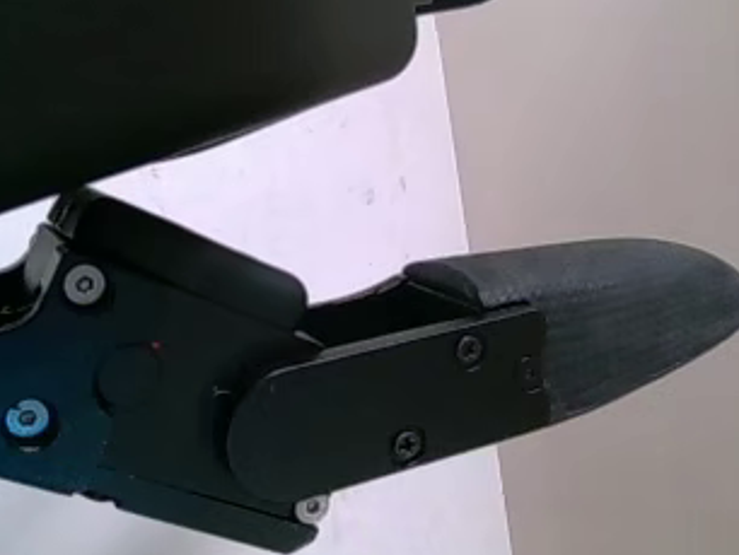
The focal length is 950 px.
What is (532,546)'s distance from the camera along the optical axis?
0.712m

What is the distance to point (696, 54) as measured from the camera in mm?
553

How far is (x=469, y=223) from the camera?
0.627 metres

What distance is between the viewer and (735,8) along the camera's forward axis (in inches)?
21.23

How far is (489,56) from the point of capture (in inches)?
23.05

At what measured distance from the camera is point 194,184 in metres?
0.334

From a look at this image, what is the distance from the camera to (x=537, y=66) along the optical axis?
1.902 ft
